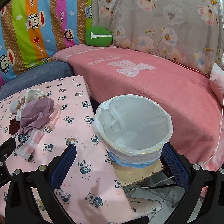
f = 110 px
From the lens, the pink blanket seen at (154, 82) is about 44.7 centimetres away.
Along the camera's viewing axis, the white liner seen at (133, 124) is 48.3 centimetres out.
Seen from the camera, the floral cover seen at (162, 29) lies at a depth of 65.4 centimetres.
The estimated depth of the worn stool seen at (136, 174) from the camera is 41.1 centimetres.
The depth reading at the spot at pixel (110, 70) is 51.7 centimetres.
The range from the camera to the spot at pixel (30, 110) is 24.2 centimetres.
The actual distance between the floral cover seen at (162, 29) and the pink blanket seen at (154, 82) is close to 68.3 centimetres.
